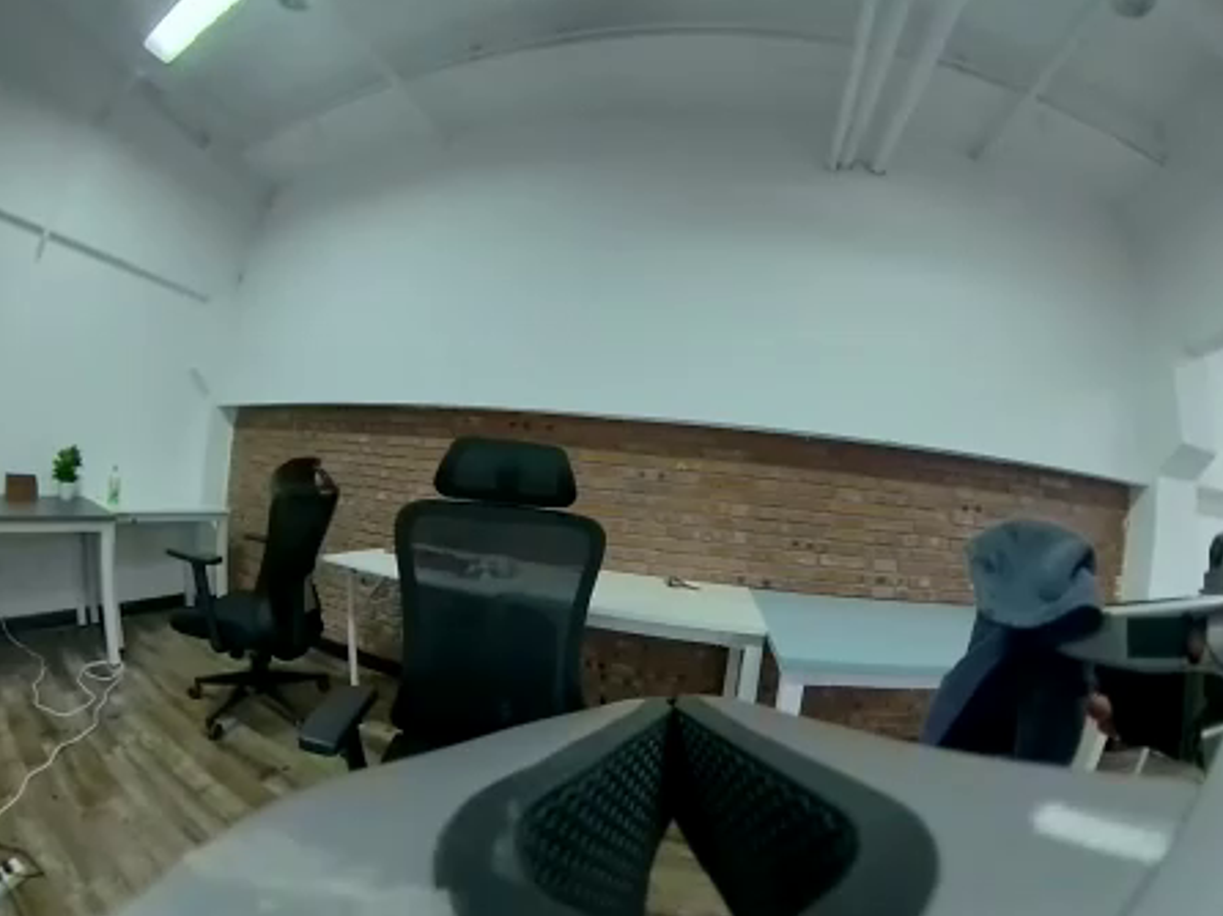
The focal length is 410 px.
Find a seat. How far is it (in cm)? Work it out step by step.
Pixel: (500, 571)
Edges: (400, 597), (584, 605)
Apparent size = sqrt((584 - 400)^2 + (605 - 597)^2) = 184 px
True size: about 43.9 cm
Depth = focal length * true size / apparent size = 410 * 43.9 / 184 = 97.8 cm
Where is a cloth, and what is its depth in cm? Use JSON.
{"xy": [1018, 632], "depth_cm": 15.5}
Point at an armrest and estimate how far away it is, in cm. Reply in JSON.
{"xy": [330, 728], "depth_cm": 52.3}
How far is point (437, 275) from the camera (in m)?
1.70
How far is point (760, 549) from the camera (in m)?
1.66
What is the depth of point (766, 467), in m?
1.66
